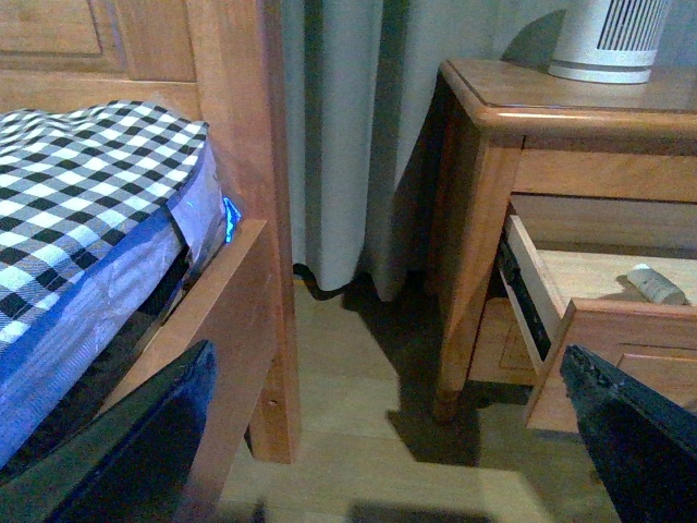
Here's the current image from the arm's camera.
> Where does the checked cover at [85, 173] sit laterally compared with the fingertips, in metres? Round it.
Left: 0.17 metres
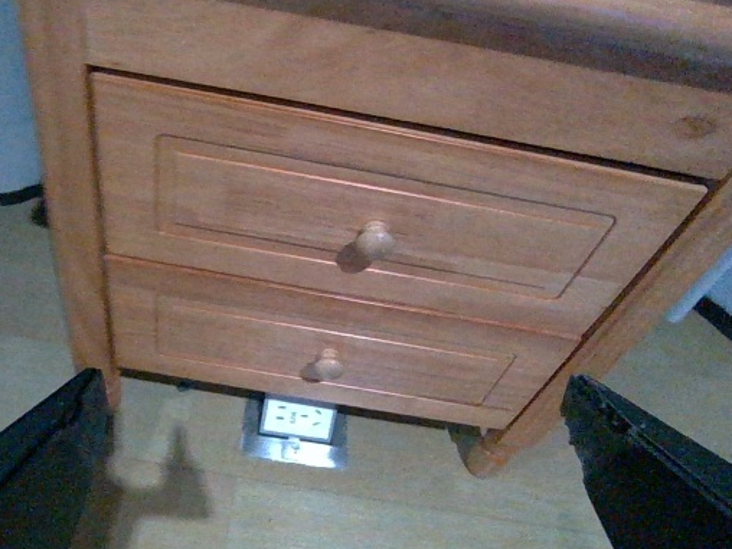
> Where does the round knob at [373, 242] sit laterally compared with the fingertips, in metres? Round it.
Right: 0.05 metres
